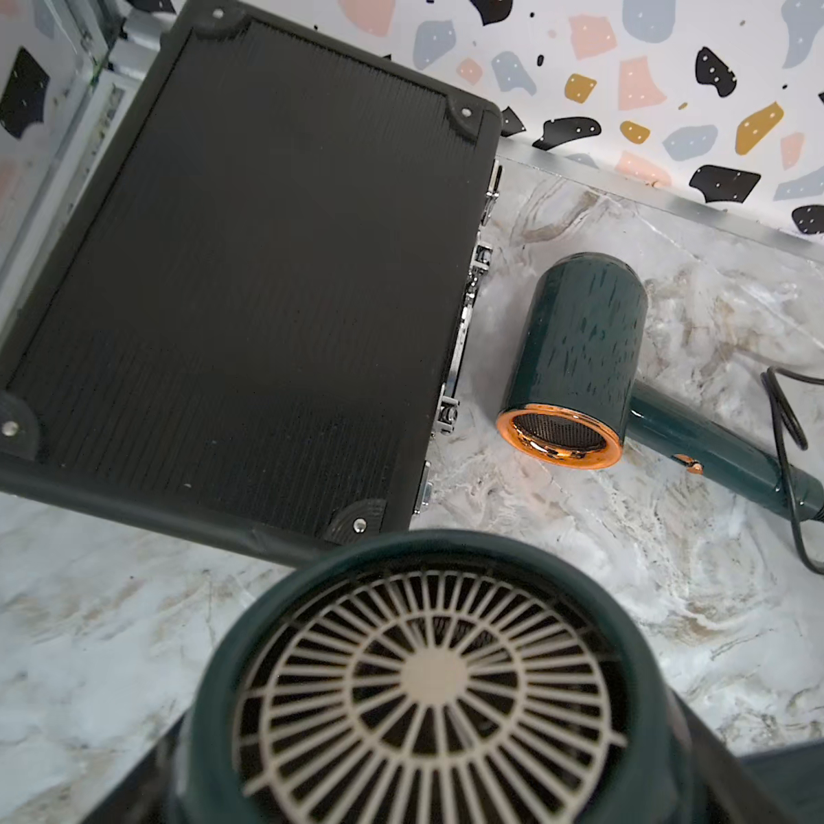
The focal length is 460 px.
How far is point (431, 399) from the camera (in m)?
0.246
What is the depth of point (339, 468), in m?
0.225
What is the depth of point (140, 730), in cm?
23.6
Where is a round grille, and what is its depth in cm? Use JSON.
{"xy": [433, 693], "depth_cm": 7.2}
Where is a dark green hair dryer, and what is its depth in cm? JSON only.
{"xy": [575, 402], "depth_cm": 24.8}
